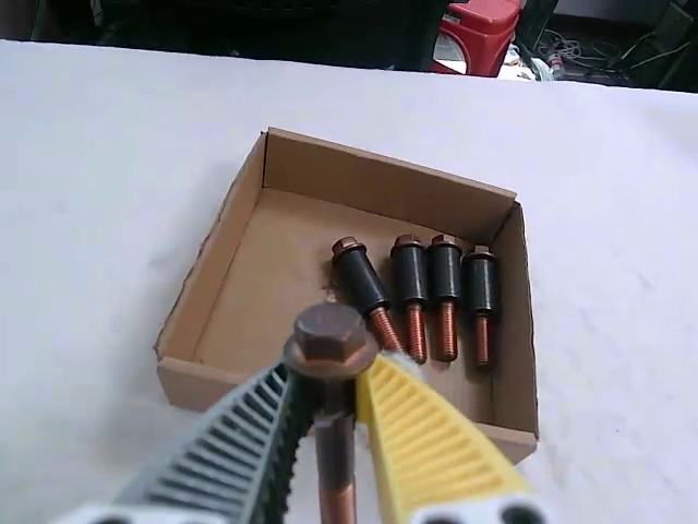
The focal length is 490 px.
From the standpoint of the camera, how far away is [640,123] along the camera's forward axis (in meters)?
0.423

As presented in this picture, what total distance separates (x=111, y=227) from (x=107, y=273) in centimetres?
3.0

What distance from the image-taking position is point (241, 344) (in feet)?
0.779

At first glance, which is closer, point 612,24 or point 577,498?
point 577,498

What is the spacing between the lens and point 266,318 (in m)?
0.248

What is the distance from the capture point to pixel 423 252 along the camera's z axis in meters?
0.275

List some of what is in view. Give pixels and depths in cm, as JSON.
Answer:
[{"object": "cardboard box", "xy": [371, 176], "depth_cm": 28.5}]

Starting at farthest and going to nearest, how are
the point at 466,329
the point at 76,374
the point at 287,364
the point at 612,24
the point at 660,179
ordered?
the point at 612,24, the point at 660,179, the point at 466,329, the point at 76,374, the point at 287,364

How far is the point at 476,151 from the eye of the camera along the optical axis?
1.183ft

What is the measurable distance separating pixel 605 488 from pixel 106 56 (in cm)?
40.2

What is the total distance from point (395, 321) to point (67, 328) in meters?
0.158

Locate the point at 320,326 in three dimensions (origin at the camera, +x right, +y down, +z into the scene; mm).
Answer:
(-7, 14, 107)

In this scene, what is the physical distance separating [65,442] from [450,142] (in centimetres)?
29.6

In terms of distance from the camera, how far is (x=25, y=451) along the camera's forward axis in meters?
0.197

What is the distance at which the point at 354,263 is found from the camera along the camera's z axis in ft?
0.853

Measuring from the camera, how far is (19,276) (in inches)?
9.49

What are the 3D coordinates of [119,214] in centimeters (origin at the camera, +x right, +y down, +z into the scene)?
(-12.7, -2.7, 27.3)

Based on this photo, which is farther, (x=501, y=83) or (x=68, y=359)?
(x=501, y=83)
